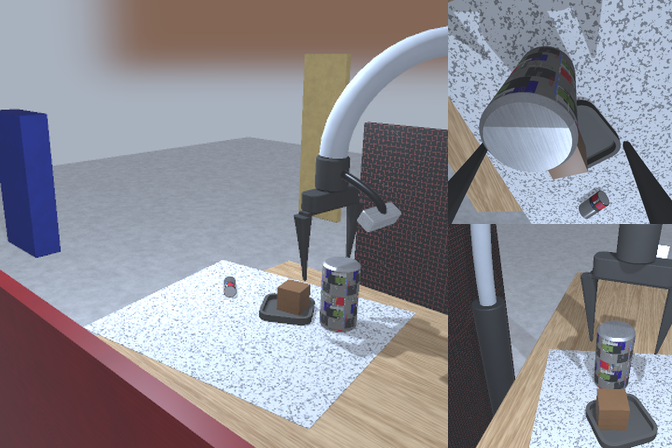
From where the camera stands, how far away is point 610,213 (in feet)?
1.217

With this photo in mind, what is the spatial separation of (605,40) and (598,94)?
0.208ft

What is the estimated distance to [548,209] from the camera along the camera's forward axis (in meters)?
0.373

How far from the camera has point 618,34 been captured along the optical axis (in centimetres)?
20.5

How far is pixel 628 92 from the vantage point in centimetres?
23.9

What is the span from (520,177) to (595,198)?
0.129 m

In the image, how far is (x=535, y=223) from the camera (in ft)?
1.318

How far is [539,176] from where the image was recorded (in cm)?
32.6

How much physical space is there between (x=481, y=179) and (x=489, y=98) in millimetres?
164

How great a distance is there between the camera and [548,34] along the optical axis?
0.685 ft

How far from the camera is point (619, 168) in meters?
0.307

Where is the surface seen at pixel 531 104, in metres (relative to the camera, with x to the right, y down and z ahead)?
(-0.016, -0.004, 0.113)

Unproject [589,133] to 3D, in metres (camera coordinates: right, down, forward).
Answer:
(0.041, 0.030, 0.271)

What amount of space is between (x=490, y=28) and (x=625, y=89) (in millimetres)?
166

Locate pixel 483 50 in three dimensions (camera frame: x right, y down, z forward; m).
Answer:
(-0.085, -0.069, 0.221)

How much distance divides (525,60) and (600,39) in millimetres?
86

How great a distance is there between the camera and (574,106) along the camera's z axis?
13.8 centimetres
